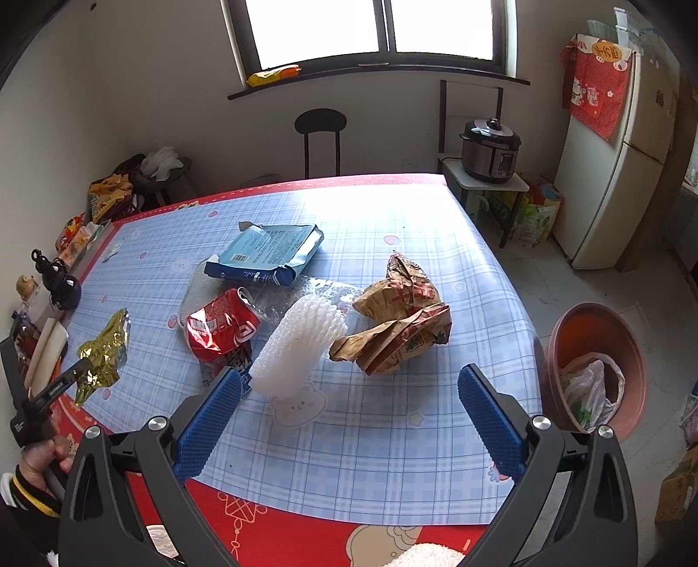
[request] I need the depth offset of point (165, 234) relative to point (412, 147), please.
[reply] approximately -69.8 centimetres
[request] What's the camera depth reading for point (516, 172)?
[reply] approximately 133.3 centimetres
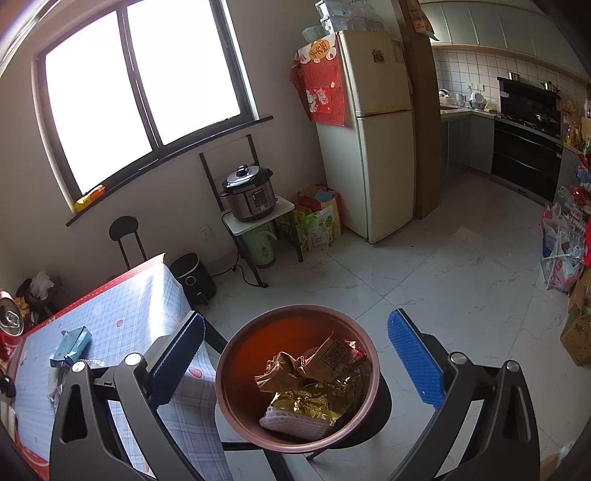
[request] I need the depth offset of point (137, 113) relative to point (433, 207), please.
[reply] approximately -60.6 centimetres
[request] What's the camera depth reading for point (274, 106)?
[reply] approximately 133.0 centimetres
